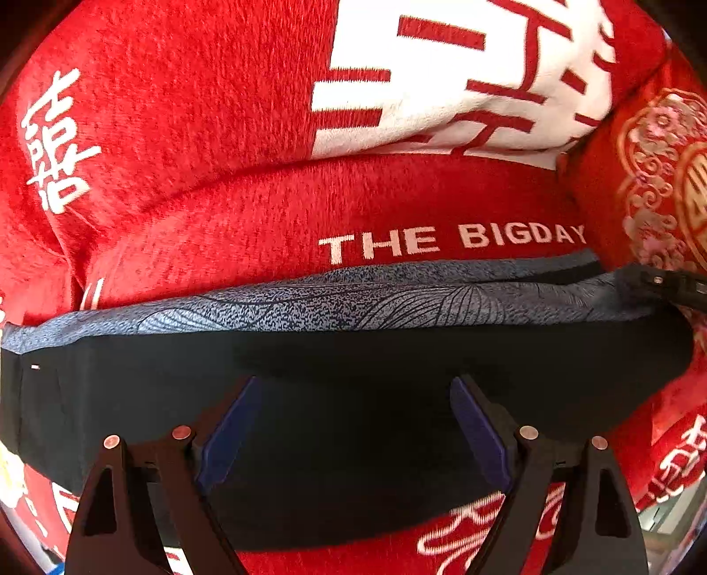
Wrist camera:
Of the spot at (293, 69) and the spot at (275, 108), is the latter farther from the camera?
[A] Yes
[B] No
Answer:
A
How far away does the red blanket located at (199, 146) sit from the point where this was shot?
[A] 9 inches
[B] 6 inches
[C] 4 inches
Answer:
B
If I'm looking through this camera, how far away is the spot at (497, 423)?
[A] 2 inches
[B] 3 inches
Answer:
B
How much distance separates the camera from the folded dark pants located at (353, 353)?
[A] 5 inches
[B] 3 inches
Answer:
A
